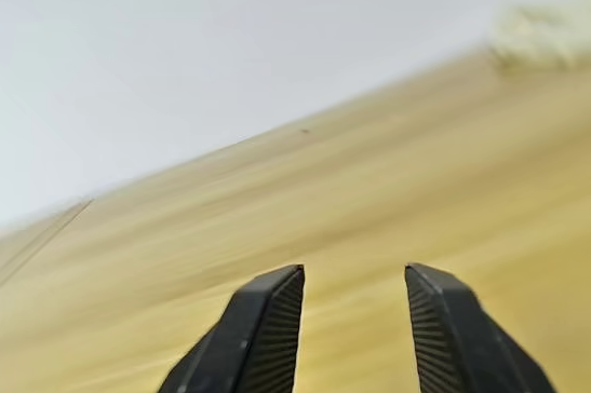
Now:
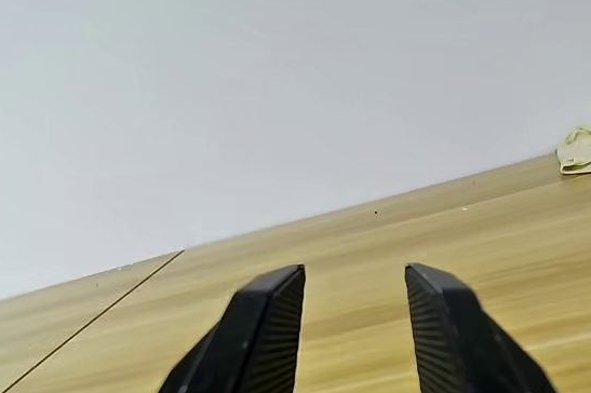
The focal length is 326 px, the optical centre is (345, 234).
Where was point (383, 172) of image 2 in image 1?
[309, 83]
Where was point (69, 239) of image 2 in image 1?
out of view
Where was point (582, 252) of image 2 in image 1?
[507, 153]
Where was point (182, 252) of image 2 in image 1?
[90, 201]
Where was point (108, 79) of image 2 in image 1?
out of view
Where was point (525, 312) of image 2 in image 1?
[445, 224]
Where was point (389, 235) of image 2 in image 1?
[317, 157]
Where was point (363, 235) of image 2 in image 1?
[290, 160]
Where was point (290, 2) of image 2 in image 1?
out of view
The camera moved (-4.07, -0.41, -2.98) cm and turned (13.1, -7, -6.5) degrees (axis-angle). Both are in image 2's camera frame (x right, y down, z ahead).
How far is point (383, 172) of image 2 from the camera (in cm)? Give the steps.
Match in image 1: (309, 83)
Lens distortion: small
With the camera's turn undone = (309, 83) rotated by (-13.1, 7, 6.5) degrees = (362, 166)
Shift in x = 362 - 383 = -21 px
Pixels from centre = 362 - 345 = 17 px
Depth = (focal length × move right - pixels from centre × move ahead) / shift = (326 × (-4.07) - 17 × (-2.98)) / (-21) = (-1326.82 - (-50.66)) / (-21) = -1276.16 / (-21) = 60.8 cm
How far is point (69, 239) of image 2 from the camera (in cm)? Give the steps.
Match in image 1: out of view, so can't triangulate
Estimated depth ≈ 65.7 cm
